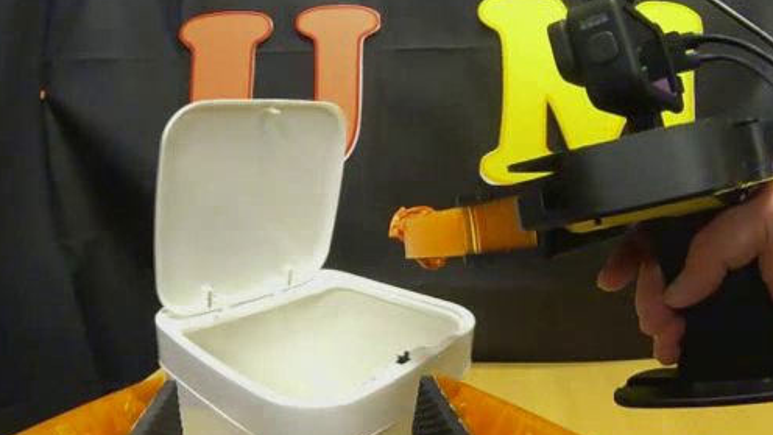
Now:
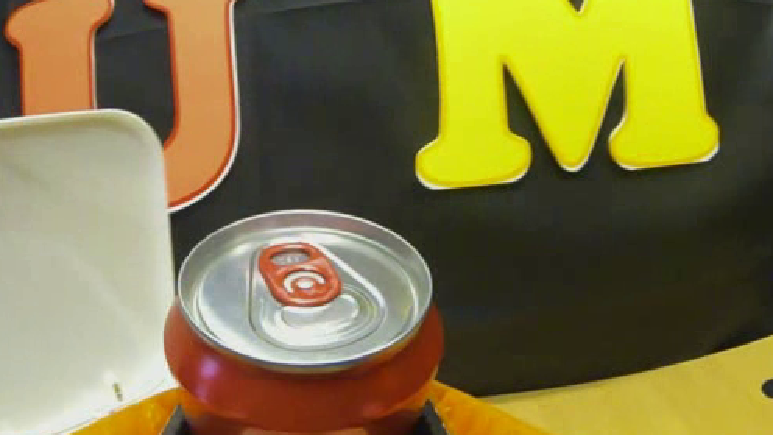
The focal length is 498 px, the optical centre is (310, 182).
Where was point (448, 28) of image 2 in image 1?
[511, 77]
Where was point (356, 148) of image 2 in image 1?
[438, 155]
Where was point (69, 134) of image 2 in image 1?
[307, 114]
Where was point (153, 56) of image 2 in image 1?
[301, 70]
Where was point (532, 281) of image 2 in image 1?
[552, 264]
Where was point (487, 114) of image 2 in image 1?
[533, 138]
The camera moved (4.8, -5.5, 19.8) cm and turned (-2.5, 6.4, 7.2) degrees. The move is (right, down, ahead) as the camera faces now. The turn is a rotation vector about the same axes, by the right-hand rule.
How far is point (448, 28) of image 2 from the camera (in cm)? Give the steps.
Match in image 1: (511, 77)
Lens distortion: too large to triangulate
Depth by eye ≈ 44.4 cm
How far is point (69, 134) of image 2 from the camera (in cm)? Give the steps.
Match in image 1: (307, 114)
Lens distortion: too large to triangulate
Depth by eye ≈ 20.2 cm
